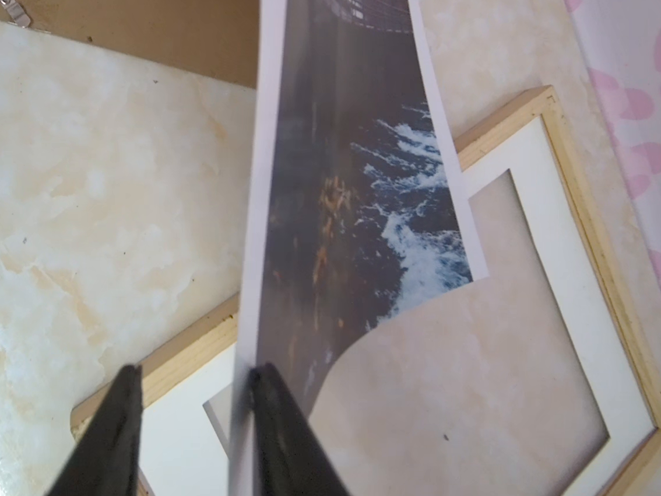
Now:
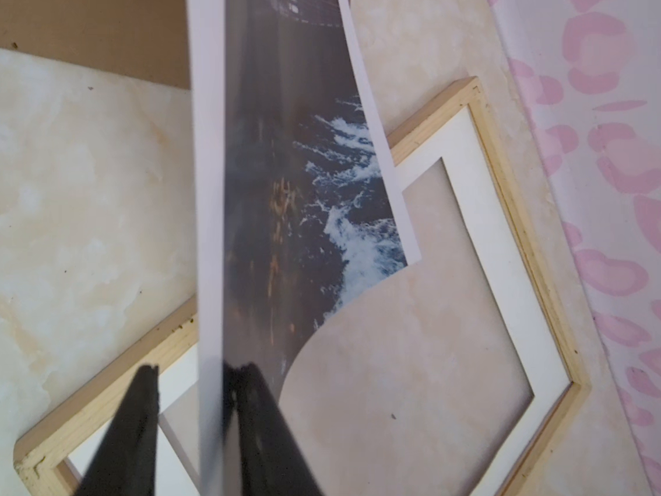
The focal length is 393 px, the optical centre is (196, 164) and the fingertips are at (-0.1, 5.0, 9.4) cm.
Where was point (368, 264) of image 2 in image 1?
[428, 274]
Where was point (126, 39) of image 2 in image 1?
[190, 36]
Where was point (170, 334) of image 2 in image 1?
[220, 323]
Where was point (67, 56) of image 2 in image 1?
[136, 51]
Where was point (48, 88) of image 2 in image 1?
[117, 80]
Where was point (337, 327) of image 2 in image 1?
[389, 337]
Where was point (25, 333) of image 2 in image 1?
[85, 308]
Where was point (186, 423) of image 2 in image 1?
[224, 413]
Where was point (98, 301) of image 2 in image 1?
[153, 285]
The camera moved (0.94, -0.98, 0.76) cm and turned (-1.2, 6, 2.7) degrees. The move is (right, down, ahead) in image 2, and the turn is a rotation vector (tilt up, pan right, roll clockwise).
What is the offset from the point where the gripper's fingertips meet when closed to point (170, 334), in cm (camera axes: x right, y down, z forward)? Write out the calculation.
Match in image 1: (220, 323)
Lens distortion: small
With the camera's turn undone = (220, 323) rotated by (1.2, -6, -2.7) degrees = (186, 313)
Parallax in y = 313 - 334 = -21 px
Pixels from centre = 313 - 164 = 149 px
Depth = (focal length * move down - pixels from centre * move ahead) / parallax = (393 * (-0.98) - 149 * 0.76) / (-21) = (-385.14 - 113.24) / (-21) = -498.38 / (-21) = 23.7 cm
Right of the camera ≈ -1.6 cm
Down from the camera ≈ 9.6 cm
Offset = (right, down, depth) - fingertips = (-1.6, 9.6, 23.7) - (-0.1, 5.0, 9.4) = (-1.5, 4.6, 14.3) cm
Between the fingers? no
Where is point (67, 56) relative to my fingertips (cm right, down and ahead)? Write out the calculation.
Match in image 1: (136, 51)
Lens distortion: small
With the camera's turn undone = (136, 51) rotated by (1.2, -6, -2.7) degrees = (87, 43)
Parallax in x = 87 - 67 = 20 px
Pixels from centre = 87 - 196 = -109 px
Depth = (focal length * move right - pixels from centre * move ahead) / parallax = (393 * 0.94 - (-109) * 0.76) / 20 = (369.42 - (-82.84)) / 20 = 452.26 / 20 = 22.6 cm
Right of the camera ≈ -7.4 cm
Down from the camera ≈ -5.8 cm
Offset = (right, down, depth) - fingertips = (-7.4, -5.8, 22.6) - (-0.1, 5.0, 9.4) = (-7.3, -10.8, 13.2) cm
Between the fingers? no
